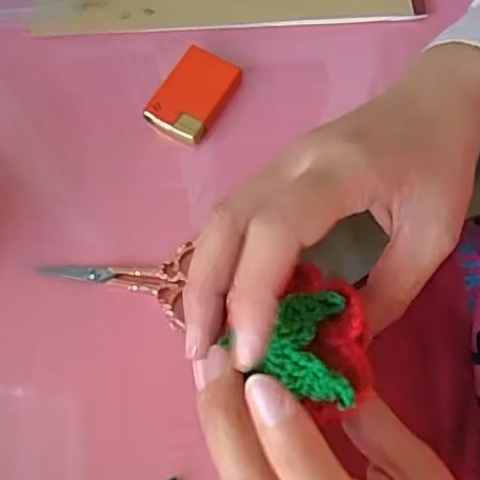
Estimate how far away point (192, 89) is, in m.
0.374
